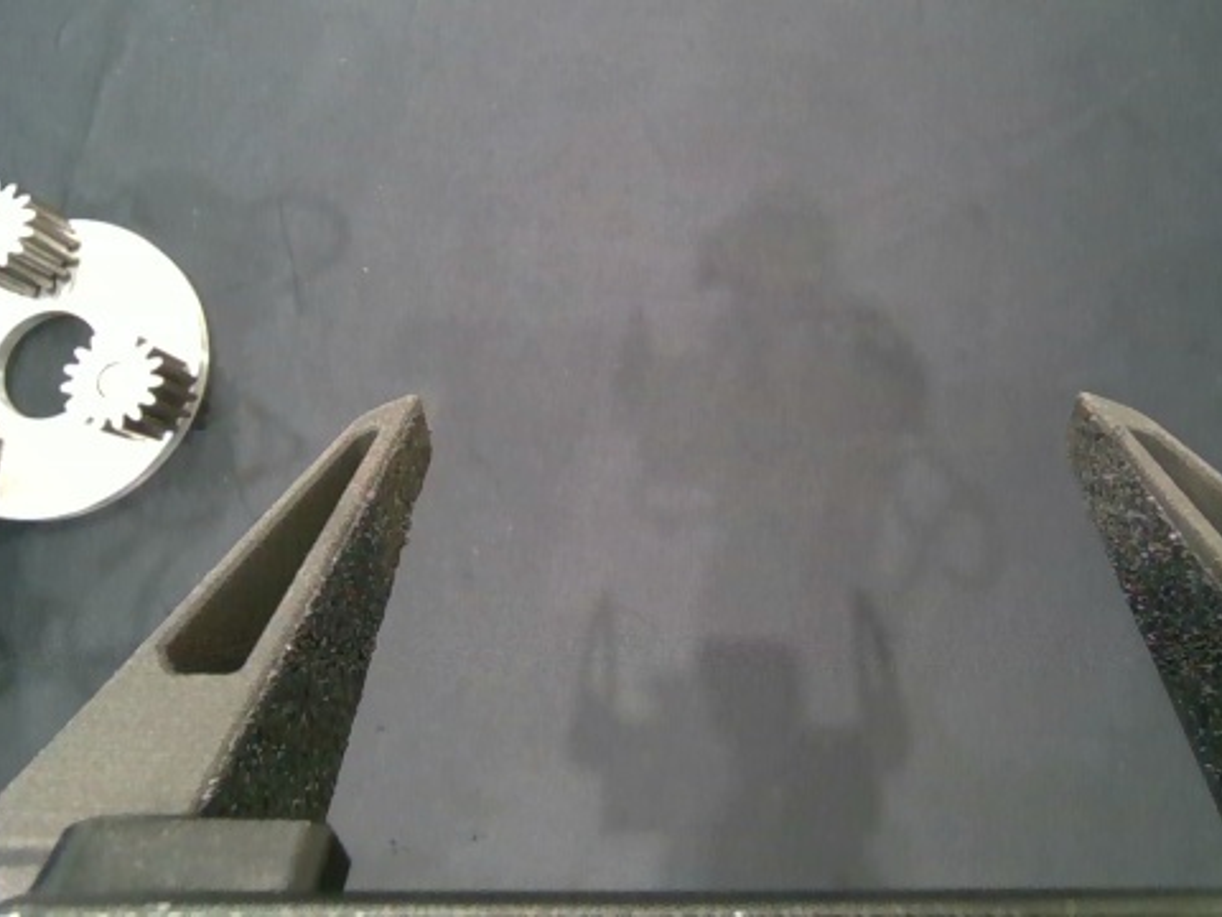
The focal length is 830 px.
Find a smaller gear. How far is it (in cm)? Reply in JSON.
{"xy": [131, 383], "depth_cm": 33.5}
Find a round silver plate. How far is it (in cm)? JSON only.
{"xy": [67, 467], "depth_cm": 35.3}
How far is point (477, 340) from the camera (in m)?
0.37
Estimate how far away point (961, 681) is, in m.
0.33
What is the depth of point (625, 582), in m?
0.34
